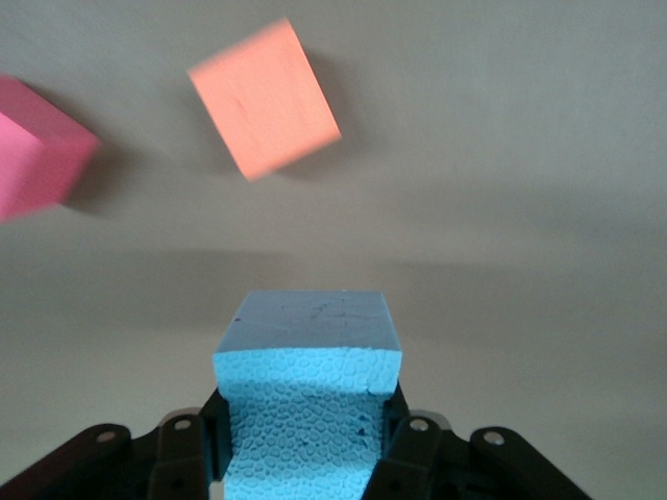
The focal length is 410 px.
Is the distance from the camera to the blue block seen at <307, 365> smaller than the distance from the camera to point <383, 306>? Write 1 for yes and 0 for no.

1

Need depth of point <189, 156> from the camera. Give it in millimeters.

Around 280 millimeters

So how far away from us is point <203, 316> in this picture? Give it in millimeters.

Around 317 millimeters

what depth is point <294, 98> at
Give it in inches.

Around 8.4 inches

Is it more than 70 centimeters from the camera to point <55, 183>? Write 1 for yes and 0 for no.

0

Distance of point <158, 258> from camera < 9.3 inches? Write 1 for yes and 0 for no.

0

